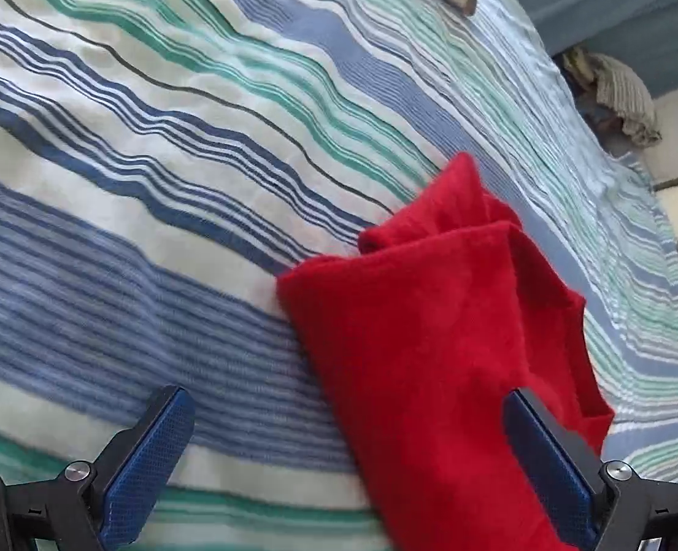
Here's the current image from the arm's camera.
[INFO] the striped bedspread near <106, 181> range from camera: 4 in
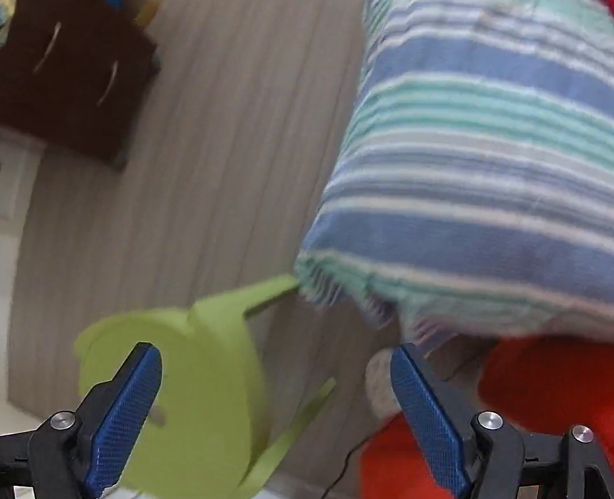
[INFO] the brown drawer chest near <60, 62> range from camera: 21 in
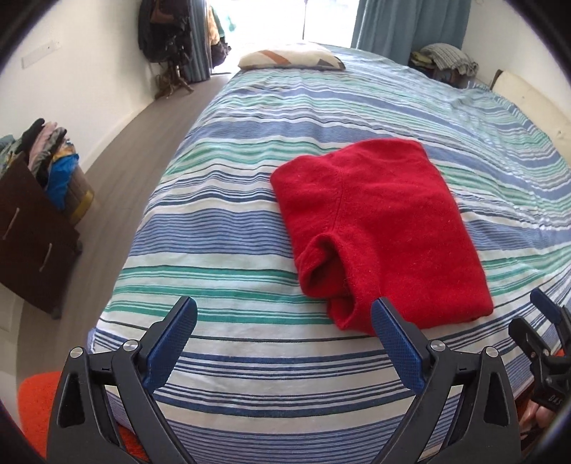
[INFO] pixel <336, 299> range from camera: 6 in
